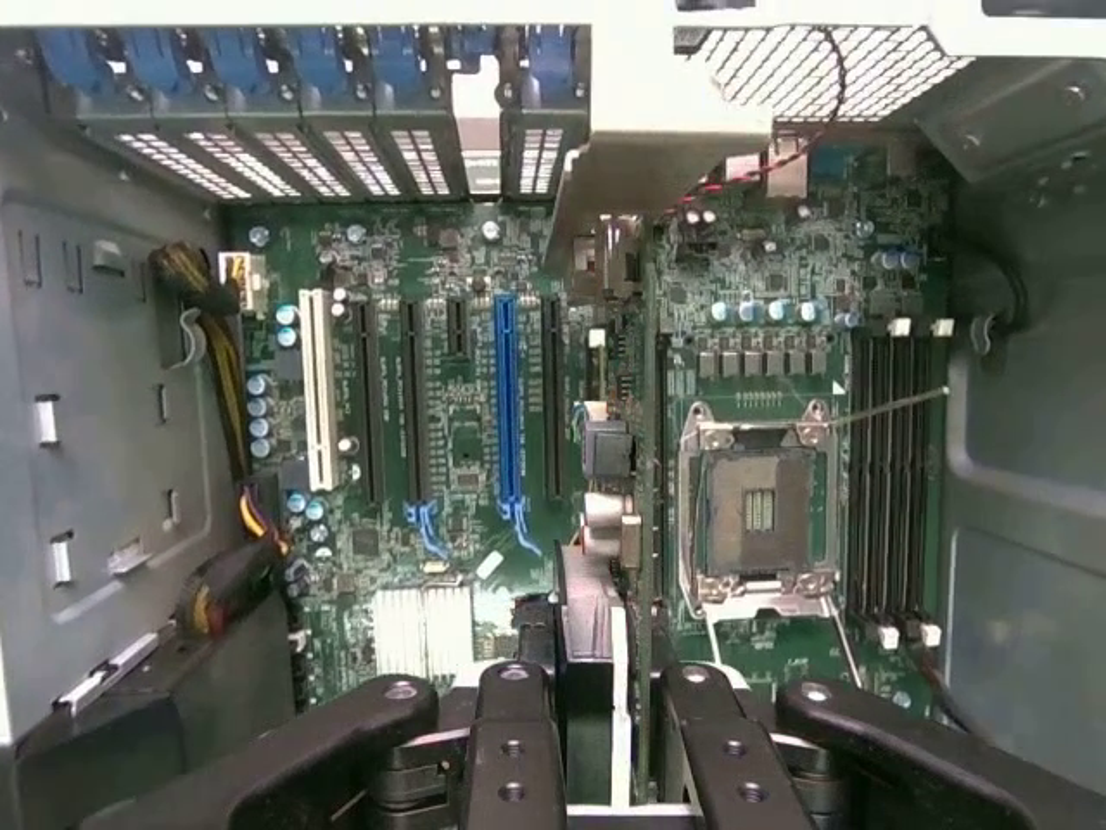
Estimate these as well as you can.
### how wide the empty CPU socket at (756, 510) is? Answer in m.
0.051

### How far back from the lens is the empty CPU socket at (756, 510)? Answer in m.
0.318

